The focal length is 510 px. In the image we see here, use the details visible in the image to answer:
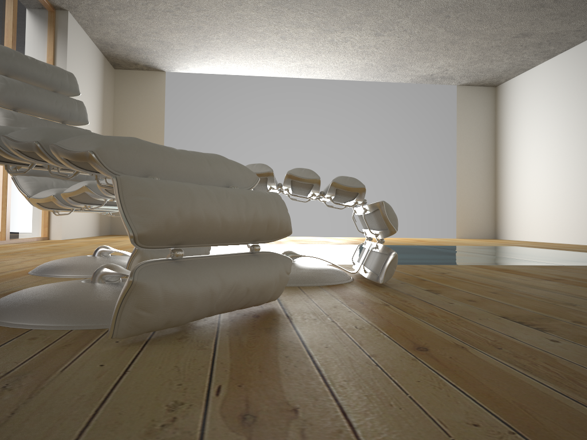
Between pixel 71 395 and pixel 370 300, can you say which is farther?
pixel 370 300

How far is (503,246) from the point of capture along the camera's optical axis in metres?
5.43

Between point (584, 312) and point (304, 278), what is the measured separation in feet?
2.83

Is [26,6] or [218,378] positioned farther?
[26,6]

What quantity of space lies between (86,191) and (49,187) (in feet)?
0.91

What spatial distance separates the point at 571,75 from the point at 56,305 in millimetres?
6851

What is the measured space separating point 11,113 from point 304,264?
52.7 inches

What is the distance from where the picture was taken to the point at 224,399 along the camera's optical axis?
0.63 metres

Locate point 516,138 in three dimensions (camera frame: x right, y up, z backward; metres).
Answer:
(3.32, 0.98, -7.57)

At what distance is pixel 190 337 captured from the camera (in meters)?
0.97

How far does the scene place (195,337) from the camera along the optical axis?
97cm

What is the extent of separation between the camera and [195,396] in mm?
640

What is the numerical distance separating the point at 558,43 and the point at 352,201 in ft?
18.4

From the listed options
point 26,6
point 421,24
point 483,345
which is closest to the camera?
point 483,345

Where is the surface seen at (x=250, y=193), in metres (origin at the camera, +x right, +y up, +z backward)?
(-0.10, 0.03, -1.19)

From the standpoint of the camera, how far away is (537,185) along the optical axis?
23.0 feet

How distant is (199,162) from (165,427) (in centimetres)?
73

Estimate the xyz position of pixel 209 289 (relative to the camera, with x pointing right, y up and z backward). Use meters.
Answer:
(-0.17, -0.17, -1.01)

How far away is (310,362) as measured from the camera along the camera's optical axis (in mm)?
805

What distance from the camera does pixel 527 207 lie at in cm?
726

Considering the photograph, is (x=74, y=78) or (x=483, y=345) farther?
(x=74, y=78)

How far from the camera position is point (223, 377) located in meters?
0.72

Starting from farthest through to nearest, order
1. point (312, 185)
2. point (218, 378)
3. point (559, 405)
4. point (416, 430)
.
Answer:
1. point (312, 185)
2. point (218, 378)
3. point (559, 405)
4. point (416, 430)
